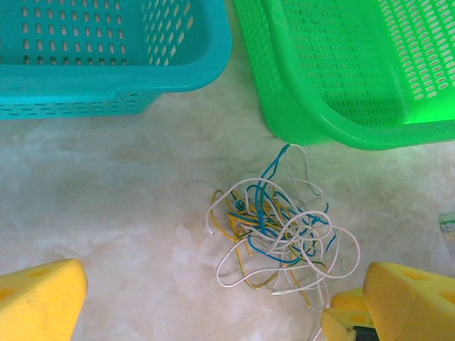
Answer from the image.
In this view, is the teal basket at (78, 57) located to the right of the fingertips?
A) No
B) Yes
A
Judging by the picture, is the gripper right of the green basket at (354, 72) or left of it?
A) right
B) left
B
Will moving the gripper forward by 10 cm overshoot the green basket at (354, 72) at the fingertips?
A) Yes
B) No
B
